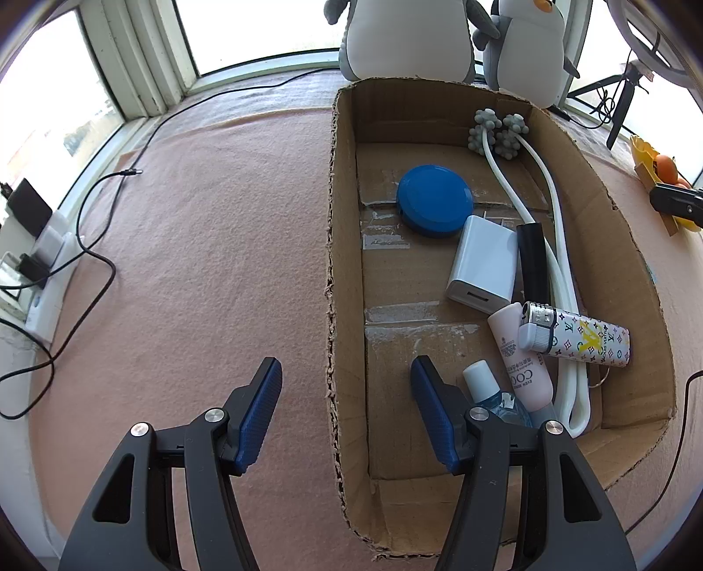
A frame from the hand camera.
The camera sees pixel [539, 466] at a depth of 51mm.
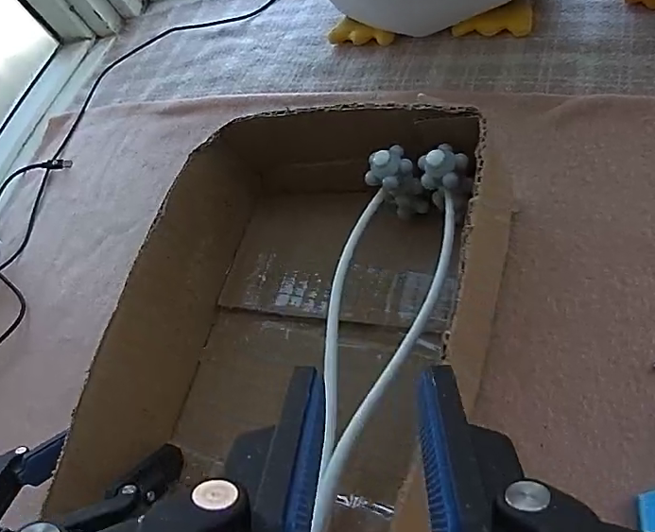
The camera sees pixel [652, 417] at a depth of 206mm.
